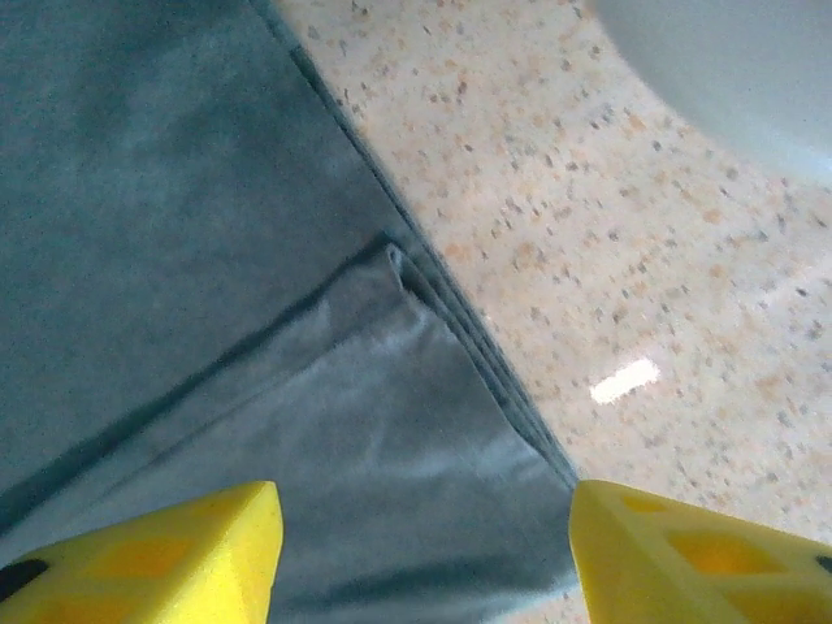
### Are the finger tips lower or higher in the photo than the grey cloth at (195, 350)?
lower

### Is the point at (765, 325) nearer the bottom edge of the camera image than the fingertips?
no

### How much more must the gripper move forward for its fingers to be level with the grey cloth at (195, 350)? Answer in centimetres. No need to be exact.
approx. 8 cm

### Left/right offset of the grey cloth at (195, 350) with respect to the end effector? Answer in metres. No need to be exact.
left: 0.07 m

